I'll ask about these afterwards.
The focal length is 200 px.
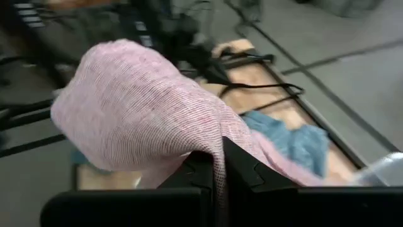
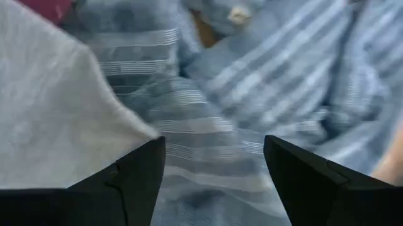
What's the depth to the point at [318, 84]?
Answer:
0.166 m
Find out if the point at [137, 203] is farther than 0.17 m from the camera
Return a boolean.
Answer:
false
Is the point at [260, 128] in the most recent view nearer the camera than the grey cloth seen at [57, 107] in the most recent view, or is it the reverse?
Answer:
the grey cloth seen at [57, 107] in the most recent view
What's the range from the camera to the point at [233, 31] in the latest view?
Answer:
0.150 m
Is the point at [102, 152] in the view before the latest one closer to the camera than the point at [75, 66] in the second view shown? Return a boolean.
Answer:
false
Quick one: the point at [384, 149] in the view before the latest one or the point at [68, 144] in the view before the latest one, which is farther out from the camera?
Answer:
the point at [384, 149] in the view before the latest one
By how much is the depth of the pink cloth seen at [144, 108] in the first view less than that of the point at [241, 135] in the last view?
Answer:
0.035 m
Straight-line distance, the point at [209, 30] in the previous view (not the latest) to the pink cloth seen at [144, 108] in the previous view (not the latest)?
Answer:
2.803 m
